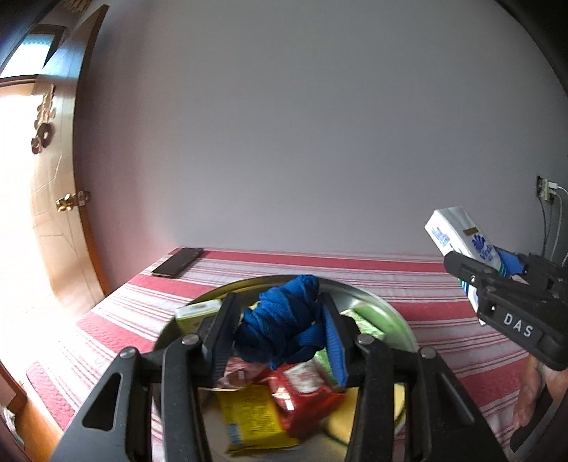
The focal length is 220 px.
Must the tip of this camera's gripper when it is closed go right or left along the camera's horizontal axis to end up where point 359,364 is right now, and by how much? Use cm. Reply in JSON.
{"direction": "right", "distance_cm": 3.0}

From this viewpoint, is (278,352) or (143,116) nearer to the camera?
(278,352)

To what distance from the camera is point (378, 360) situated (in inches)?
2.43

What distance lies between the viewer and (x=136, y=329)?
0.282 m

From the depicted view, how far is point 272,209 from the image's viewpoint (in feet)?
1.763

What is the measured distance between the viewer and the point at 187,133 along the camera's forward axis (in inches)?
19.87

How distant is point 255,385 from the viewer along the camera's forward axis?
18.4 cm

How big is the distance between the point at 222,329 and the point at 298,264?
0.416 meters

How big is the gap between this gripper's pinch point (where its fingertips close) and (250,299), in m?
0.188

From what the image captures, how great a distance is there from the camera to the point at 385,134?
418 millimetres

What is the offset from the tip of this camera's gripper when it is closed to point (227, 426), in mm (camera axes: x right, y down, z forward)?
(-44, 126, 6)

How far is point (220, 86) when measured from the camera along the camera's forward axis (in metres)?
0.443

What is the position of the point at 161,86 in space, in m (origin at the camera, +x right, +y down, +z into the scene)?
(-0.351, -0.473, 0.458)

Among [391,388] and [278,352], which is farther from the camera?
[278,352]

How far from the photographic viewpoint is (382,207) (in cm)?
48.0

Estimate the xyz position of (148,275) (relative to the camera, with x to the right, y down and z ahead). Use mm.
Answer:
(-310, 77, 453)

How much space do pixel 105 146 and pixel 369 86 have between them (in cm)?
87.9

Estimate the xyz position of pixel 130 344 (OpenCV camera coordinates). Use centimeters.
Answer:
(-22.5, 15.3, 24.8)

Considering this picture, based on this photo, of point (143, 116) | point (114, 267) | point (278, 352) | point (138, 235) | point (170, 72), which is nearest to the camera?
point (278, 352)

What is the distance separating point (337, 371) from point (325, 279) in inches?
9.17

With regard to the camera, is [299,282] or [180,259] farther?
[180,259]

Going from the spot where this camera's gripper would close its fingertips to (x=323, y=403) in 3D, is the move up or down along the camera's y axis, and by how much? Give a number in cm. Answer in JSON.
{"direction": "down", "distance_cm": 10.3}

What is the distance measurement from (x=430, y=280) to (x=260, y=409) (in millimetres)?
419

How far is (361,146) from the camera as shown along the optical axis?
17.43 inches

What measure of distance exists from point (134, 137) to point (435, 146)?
876 mm

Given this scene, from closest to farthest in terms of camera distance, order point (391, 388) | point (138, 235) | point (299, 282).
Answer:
point (391, 388)
point (299, 282)
point (138, 235)

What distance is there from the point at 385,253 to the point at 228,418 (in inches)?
20.19
